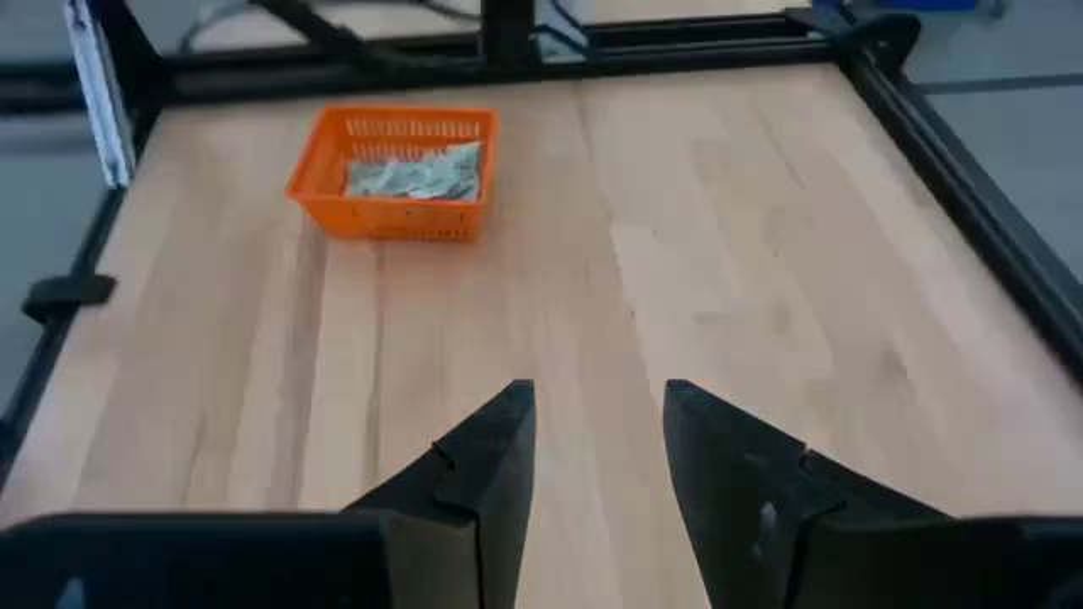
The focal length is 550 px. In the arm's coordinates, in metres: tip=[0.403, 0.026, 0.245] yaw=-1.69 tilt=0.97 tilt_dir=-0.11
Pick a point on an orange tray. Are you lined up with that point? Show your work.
Orange tray: pixel (359, 132)
Where the gripper would land if lowered vertically: (567, 593)
Error right in the picture: about -0.177 m
Error up in the picture: about 0.353 m
Picture right, in the arm's axes = (cos(yaw), sin(yaw)) = (cos(-1.69), sin(-1.69)) = (-0.119, -0.993)
Picture up, in the arm's axes = (-sin(yaw), cos(yaw)) = (0.993, -0.119)
Move = error right * picture right + error up * picture up = -0.177 * (-0.119, -0.993) + 0.353 * (0.993, -0.119) = (0.372, 0.134) m
Goal = tip + move = (0.403, 0.026) + (0.372, 0.134) = (0.775, 0.160) m
Distance to move = sqrt(0.372^2 + 0.134^2) = 0.395 m
Lined up (within 0.02 m)? 0.395 >= 0.02, so no
